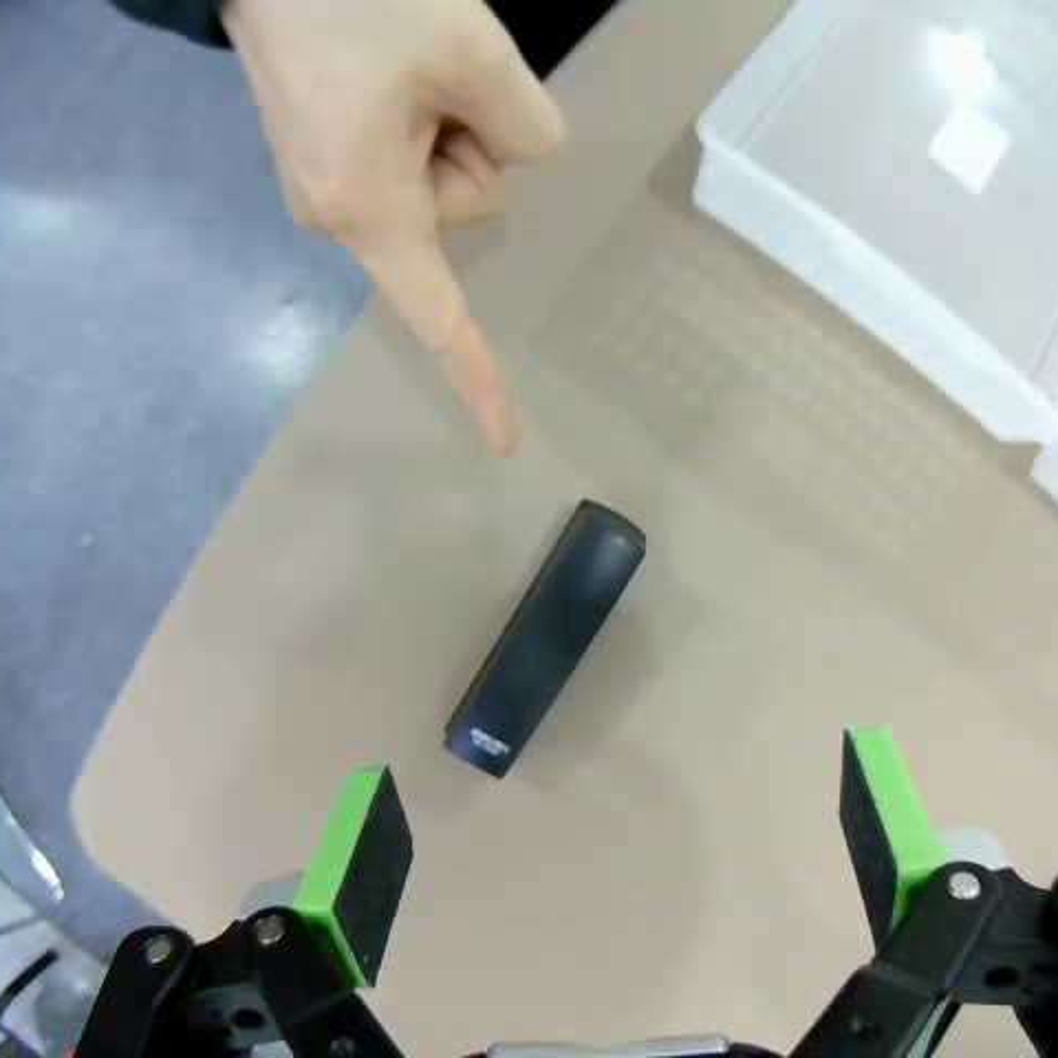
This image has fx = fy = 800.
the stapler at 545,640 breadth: 3.0 centimeters.
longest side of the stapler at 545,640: 11.3 centimeters.
